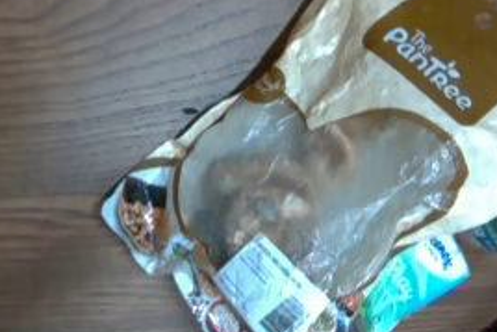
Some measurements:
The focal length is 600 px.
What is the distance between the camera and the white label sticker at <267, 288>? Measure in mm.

It's roughly 293 millimetres from the lens.

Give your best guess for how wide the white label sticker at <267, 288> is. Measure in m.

Approximately 0.048 metres.

